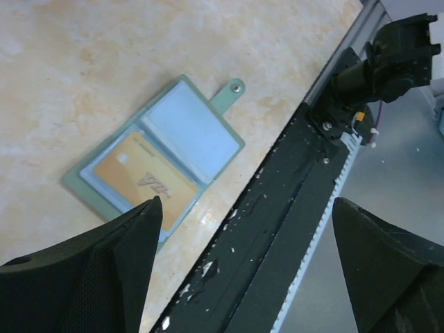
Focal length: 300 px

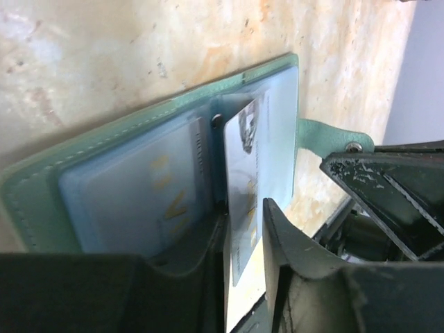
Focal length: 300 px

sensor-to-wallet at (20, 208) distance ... 7.6 centimeters
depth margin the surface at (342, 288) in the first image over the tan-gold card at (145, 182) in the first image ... 11.9 centimeters
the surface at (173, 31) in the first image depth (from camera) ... 34.1 centimeters
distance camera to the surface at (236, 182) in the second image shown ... 12.9 centimeters
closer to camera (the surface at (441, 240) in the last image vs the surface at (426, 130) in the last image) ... The surface at (441, 240) in the last image
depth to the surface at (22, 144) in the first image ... 24.9 centimeters
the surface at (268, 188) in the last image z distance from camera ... 16.9 centimeters
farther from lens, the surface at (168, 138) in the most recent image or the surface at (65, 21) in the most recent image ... The surface at (168, 138) in the most recent image
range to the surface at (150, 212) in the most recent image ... 10.4 centimeters
